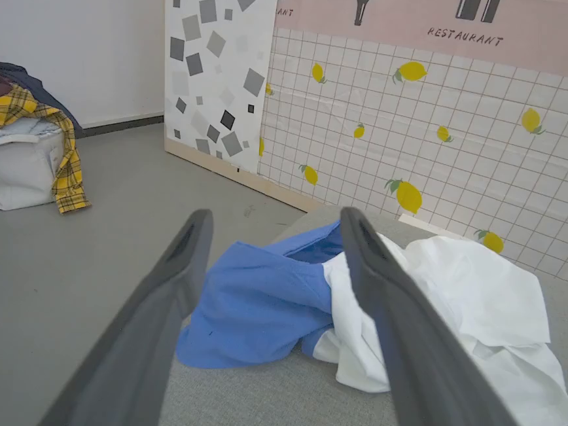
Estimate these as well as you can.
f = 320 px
Depth of the pink wall panel at (500, 11) from the viewer?
Answer: Looks like 73.7 cm.
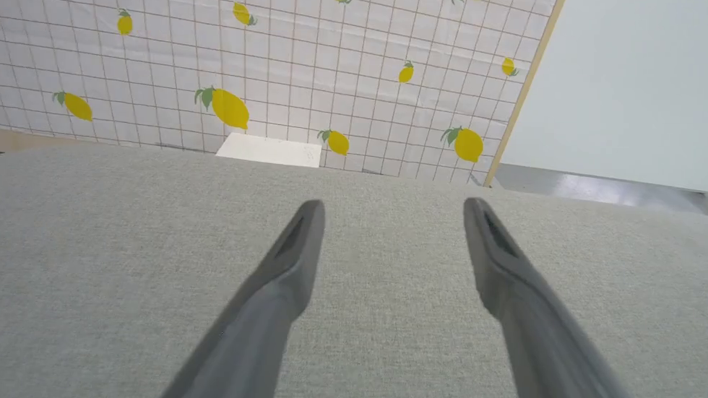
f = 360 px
Depth of the white panel at (678, 61) from the viewer?
Answer: Looks like 93.4 cm.
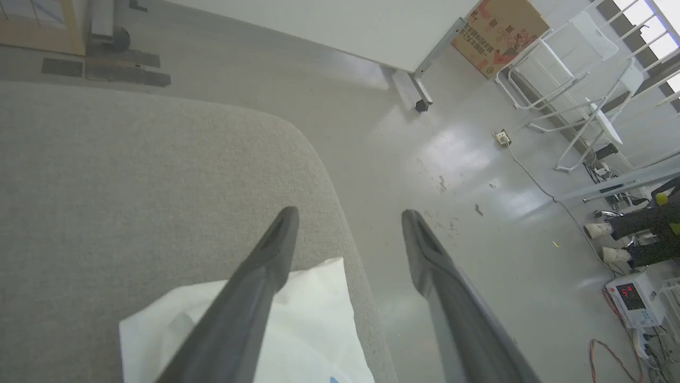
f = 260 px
Depth of the cardboard box at (500, 34) from the viewer?
Answer: Looks like 185.6 cm.
